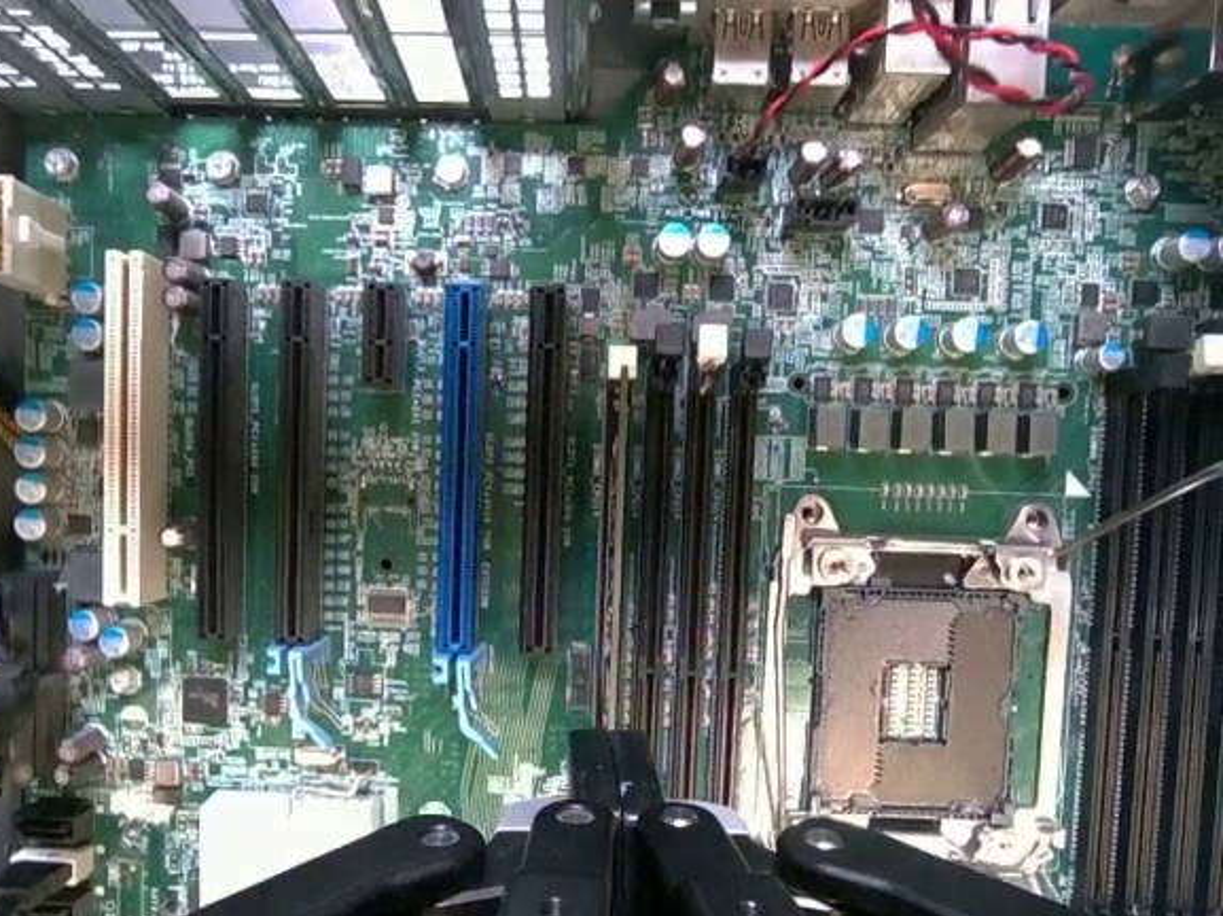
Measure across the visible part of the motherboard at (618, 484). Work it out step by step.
Actual span ≈ 27.2 cm
Edges: (19, 513), (1099, 462)
Apparent span = √((1099 - 19)² + (513 - 462)²) = 1081 px
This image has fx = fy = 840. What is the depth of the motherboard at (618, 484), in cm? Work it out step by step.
Depth = focal length · actual span / apparent span = 840 · 27.2 / 1081 = 21.1 cm
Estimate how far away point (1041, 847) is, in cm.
21.1
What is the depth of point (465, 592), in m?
0.206
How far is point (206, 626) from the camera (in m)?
0.207
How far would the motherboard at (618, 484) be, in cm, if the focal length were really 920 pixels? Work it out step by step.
Depth = focal length · actual span / apparent span = 920 · 27.2 / 1081 = 23.1 cm
